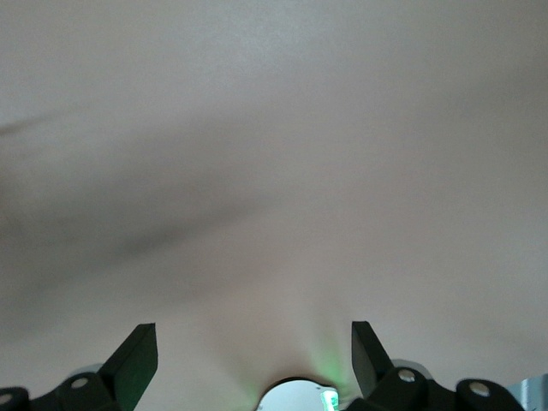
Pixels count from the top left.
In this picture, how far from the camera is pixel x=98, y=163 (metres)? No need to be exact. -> 0.47
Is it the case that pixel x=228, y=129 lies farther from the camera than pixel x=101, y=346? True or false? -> false
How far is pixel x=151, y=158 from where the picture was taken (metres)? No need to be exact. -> 0.48
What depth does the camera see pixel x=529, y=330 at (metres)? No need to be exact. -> 0.72
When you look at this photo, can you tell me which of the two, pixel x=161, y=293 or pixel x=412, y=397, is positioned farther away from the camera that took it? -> pixel x=161, y=293
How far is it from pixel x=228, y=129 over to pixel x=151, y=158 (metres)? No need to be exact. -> 0.12
